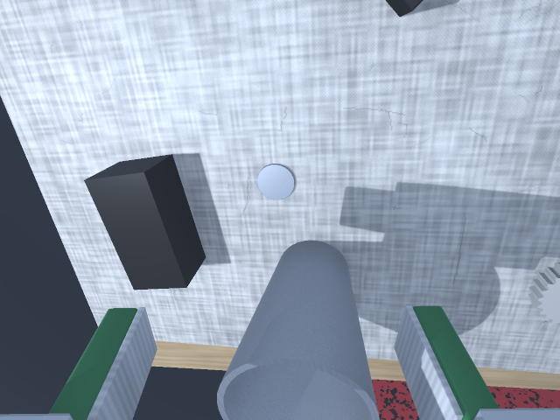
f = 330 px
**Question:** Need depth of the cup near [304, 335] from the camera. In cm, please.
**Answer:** 13.6 centimetres

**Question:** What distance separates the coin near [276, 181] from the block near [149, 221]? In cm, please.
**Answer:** 7.9 centimetres

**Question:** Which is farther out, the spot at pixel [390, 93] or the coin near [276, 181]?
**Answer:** the coin near [276, 181]

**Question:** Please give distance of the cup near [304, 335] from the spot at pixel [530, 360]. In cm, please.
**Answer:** 20.4 centimetres

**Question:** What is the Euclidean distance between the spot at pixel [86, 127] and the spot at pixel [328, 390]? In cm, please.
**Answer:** 21.5 centimetres

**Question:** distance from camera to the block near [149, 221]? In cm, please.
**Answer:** 19.3 centimetres

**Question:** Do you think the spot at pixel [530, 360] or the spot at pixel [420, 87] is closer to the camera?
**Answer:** the spot at pixel [420, 87]

